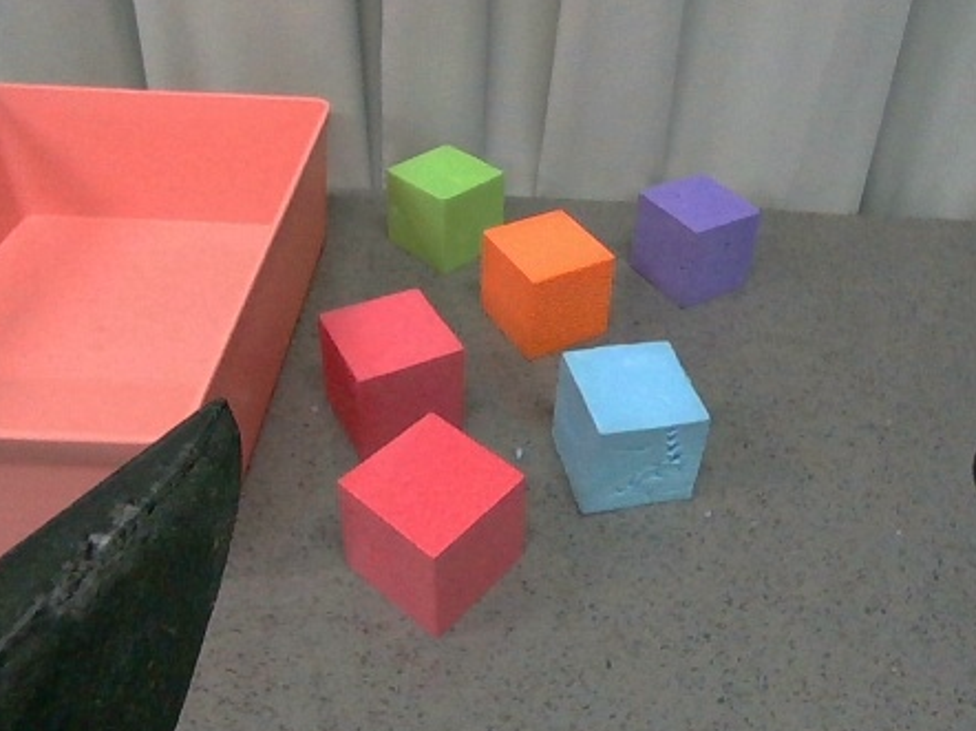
distance from the red cube seen at x=433, y=517 to the marked blue block seen at x=630, y=429 is roughly 11 cm
The distance between the lens and the red cube is 37 cm.
The width across the red cube works out to 8 cm.
